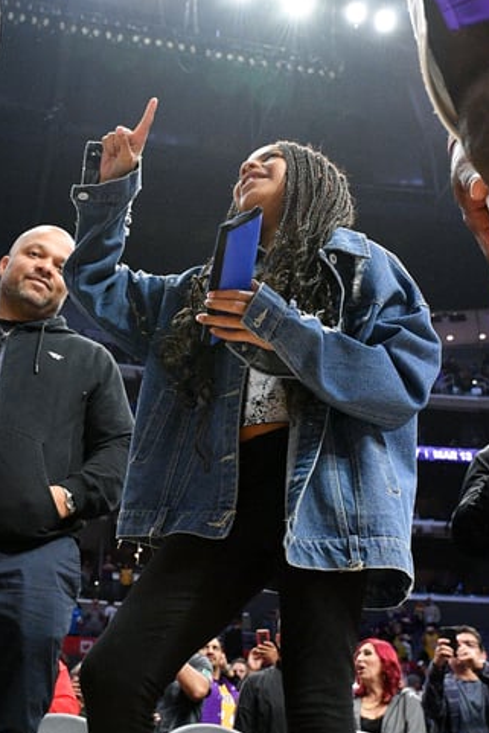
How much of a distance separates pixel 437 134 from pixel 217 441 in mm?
15959

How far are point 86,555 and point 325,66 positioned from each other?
1013cm

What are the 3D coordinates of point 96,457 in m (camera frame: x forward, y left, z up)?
(3.15, 0.41, -0.25)

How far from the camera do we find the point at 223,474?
200cm

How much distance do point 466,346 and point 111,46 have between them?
412 inches

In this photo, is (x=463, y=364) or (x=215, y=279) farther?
(x=463, y=364)

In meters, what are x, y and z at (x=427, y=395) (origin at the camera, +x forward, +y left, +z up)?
(2.21, -0.35, -0.06)

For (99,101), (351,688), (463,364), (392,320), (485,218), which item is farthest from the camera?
(463,364)

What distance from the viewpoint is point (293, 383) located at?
2142 mm

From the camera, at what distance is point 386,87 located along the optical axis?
1692cm

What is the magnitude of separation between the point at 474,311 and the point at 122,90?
365 inches

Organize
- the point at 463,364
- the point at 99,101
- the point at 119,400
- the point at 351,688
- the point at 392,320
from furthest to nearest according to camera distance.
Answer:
the point at 463,364 > the point at 99,101 > the point at 119,400 > the point at 392,320 > the point at 351,688

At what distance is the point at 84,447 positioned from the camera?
324cm

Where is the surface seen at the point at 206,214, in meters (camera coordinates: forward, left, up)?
(19.54, 0.66, 2.61)

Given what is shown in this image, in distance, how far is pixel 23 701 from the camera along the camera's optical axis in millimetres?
2687

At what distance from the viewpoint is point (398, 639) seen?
56.4 feet

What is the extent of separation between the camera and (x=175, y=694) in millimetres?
5525

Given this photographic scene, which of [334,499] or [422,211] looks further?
[422,211]

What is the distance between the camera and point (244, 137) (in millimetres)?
18166

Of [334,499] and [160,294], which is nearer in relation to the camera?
[334,499]

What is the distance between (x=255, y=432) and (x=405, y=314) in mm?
398

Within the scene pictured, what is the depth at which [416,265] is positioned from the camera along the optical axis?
21.6 meters

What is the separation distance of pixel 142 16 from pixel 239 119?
2947 millimetres
